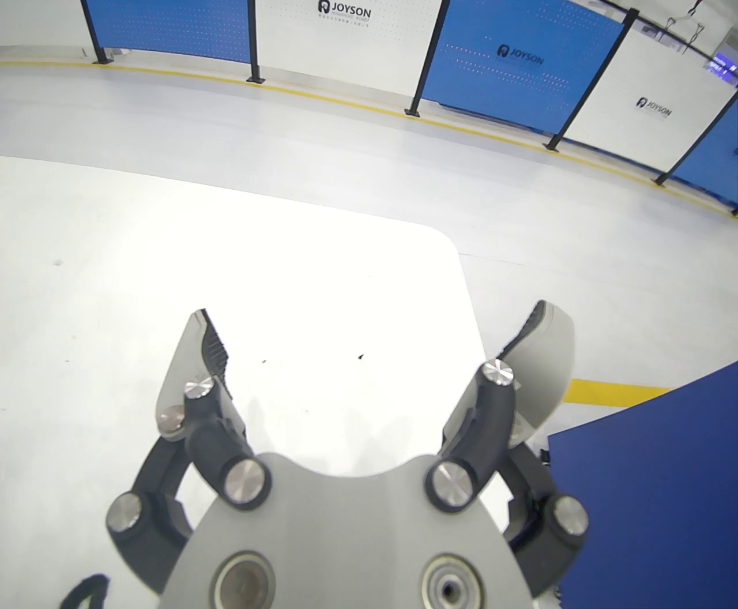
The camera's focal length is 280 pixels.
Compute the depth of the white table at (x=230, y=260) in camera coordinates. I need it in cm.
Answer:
32.3
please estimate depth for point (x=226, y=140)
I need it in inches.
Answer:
64.7
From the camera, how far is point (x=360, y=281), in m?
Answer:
0.338
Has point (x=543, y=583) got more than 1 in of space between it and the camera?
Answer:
Yes
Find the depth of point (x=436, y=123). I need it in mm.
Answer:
2373
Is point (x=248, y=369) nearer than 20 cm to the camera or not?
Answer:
No
